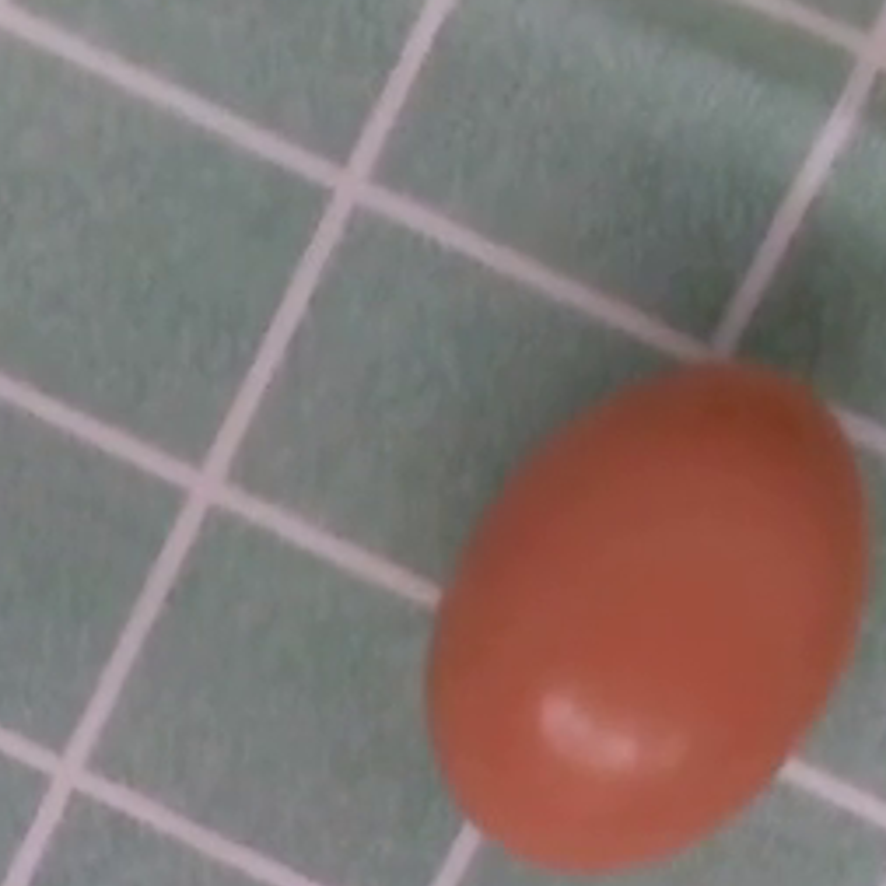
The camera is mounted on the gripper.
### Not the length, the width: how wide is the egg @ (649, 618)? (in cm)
approx. 4 centimeters

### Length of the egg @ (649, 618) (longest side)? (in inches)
approx. 2 inches

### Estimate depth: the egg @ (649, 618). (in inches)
approx. 9 inches

